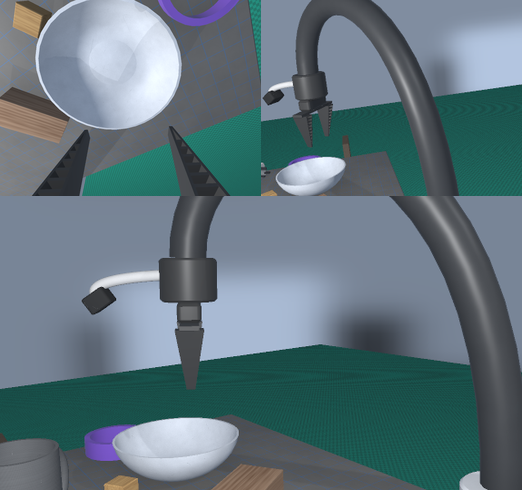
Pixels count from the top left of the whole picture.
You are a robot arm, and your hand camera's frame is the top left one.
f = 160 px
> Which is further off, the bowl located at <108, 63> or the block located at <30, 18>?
the bowl
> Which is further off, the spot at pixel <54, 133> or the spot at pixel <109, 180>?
the spot at pixel <109, 180>
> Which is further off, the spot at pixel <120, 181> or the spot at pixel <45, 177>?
the spot at pixel <120, 181>
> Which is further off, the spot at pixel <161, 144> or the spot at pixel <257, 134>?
the spot at pixel <257, 134>
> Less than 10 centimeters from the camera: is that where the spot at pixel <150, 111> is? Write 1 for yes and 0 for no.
0
